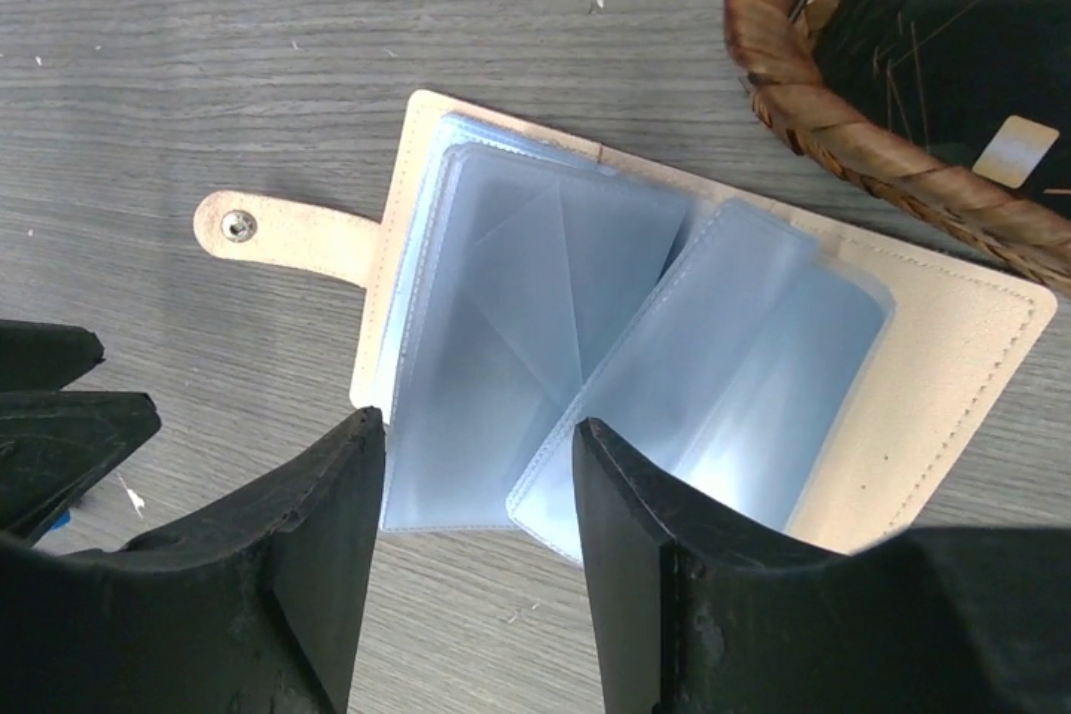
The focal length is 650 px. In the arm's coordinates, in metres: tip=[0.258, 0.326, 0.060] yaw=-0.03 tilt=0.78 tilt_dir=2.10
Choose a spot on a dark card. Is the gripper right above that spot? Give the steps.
Dark card: at (986, 89)
Where the gripper would land: (478, 430)
Error right in the image: about 0.091 m
Error up in the image: about 0.074 m
Image right, in the arm's axes = (cos(yaw), sin(yaw)) = (cos(-0.03), sin(-0.03)) = (1.000, -0.030)
Image up, in the arm's axes = (-sin(yaw), cos(yaw)) = (0.030, 1.000)
Move = error right * image right + error up * image up = 0.091 * (1.000, -0.030) + 0.074 * (0.030, 1.000) = (0.093, 0.071) m
Target = tip + move = (0.258, 0.326) + (0.093, 0.071) = (0.351, 0.397) m
Distance to move = sqrt(0.093^2 + 0.071^2) = 0.117 m
Lined up (within 0.02 m)? 0.117 >= 0.02, so no
